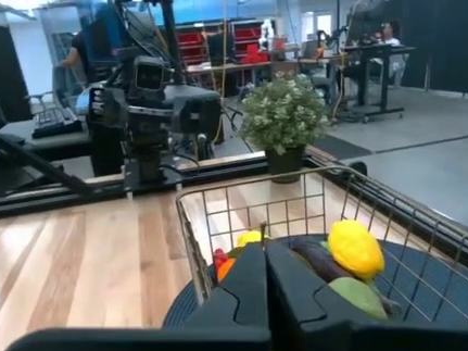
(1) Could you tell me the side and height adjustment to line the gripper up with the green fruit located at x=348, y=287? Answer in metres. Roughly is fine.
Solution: 0.09 to the right and 0.12 down
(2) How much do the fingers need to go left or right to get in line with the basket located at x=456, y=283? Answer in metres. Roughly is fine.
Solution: 0.26 to the right
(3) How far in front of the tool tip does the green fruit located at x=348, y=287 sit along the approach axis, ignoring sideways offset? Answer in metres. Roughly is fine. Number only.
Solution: 0.15
